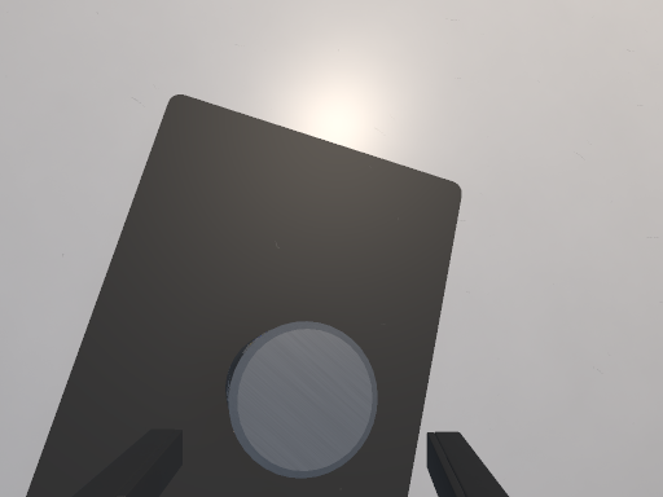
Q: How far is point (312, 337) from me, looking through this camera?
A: about 9.8 in
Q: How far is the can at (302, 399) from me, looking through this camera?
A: about 9.5 in
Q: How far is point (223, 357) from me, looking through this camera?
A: about 13.5 in
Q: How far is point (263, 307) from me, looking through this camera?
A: about 14.0 in
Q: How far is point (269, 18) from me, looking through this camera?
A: about 16.0 in
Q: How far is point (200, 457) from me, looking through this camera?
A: about 12.9 in
